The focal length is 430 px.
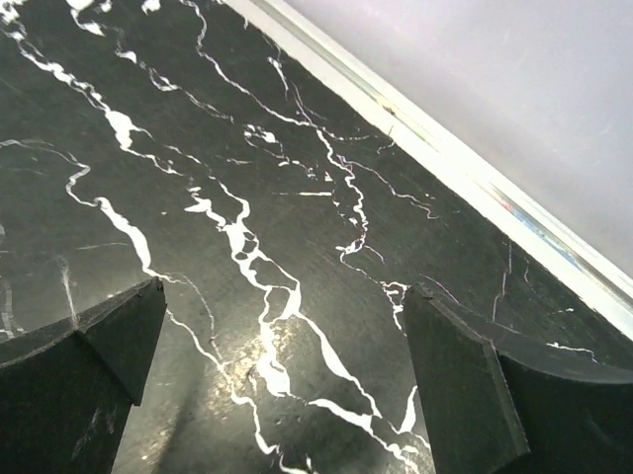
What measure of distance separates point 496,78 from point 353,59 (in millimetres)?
93

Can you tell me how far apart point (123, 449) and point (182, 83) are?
201mm

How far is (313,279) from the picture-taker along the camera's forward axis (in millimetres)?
218

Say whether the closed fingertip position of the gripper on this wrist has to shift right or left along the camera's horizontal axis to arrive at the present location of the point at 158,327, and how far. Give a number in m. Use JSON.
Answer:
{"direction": "left", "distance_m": 0.040}

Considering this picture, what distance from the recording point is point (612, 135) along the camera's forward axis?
0.720 feet

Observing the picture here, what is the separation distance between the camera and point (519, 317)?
0.22 metres

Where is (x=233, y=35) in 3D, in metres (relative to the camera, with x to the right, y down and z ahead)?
(-0.054, -0.132, 0.278)

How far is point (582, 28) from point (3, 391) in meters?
0.25

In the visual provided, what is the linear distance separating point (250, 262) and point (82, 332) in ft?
0.41

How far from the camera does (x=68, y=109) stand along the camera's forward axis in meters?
0.24

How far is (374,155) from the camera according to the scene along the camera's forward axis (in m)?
0.25

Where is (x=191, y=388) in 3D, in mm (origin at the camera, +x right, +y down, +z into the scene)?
(-57, 69, 191)

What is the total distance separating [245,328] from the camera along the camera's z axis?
204mm

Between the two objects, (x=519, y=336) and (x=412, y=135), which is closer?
(x=519, y=336)

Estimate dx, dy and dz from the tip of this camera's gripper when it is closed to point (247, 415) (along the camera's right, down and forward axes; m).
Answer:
(-0.018, 0.061, 0.041)

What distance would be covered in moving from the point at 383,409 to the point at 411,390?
0.02 m

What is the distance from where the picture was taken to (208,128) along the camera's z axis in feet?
0.81

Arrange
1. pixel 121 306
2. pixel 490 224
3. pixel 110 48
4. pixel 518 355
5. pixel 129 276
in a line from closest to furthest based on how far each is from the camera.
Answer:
pixel 518 355 < pixel 121 306 < pixel 129 276 < pixel 490 224 < pixel 110 48

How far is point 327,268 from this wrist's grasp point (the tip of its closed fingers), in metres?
0.07

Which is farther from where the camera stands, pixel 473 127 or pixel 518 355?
pixel 473 127

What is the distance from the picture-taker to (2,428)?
67 millimetres

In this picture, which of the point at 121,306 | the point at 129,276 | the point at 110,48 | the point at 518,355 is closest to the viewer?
the point at 518,355

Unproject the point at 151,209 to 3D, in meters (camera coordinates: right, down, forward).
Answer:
(-0.087, -0.014, 0.224)

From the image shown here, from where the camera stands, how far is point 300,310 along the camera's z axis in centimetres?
21.1

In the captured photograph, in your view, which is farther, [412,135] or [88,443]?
[412,135]

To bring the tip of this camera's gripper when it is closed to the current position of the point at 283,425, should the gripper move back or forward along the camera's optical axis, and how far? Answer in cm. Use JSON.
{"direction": "forward", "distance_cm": 4.1}

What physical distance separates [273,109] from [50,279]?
0.500 ft
